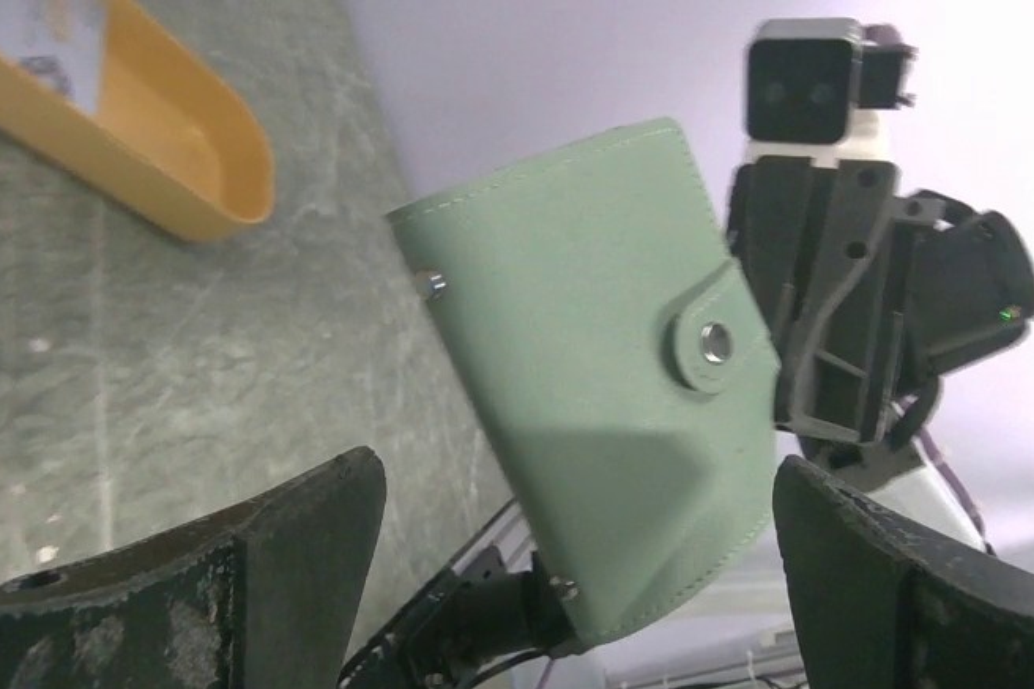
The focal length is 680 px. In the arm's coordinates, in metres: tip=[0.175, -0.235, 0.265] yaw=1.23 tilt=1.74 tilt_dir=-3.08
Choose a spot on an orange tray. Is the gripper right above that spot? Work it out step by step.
Orange tray: at (152, 119)
Where the gripper would land: (575, 462)
Offset right in the image ~ -0.146 m
Offset up in the image ~ 0.312 m
Image right, in the arm's axes = (cos(yaw), sin(yaw)) = (cos(1.23), sin(1.23)) = (0.334, 0.942)
Image up, in the arm's axes = (-sin(yaw), cos(yaw)) = (-0.942, 0.334)
Move = offset right * image right + offset up * image up = -0.146 * (0.334, 0.942) + 0.312 * (-0.942, 0.334) = (-0.343, -0.033) m
New position = tip + move = (0.175, -0.235) + (-0.343, -0.033) = (-0.168, -0.268) m
Distance to move = sqrt((-0.343)**2 + (-0.033)**2) = 0.345 m
Lined up (within 0.02 m)? 0.345 >= 0.02, so no
